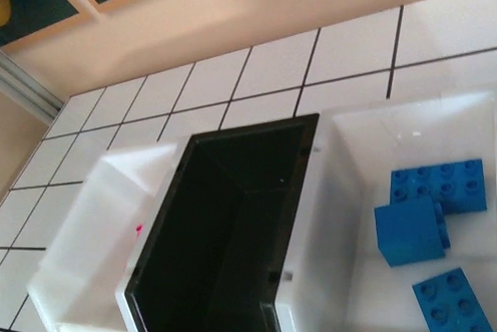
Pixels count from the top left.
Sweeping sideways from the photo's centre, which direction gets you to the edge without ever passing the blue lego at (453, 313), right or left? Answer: left
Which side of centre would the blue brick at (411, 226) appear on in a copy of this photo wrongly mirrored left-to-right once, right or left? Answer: left
